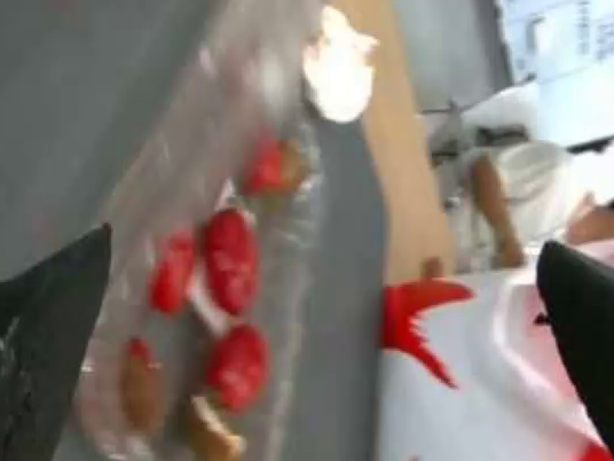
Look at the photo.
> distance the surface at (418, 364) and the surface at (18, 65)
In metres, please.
approximately 0.348 metres
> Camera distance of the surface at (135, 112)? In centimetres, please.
approximately 23.0 centimetres
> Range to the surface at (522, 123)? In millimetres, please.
approximately 2537 millimetres
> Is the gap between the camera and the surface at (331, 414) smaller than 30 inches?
yes
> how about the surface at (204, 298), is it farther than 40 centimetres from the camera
no
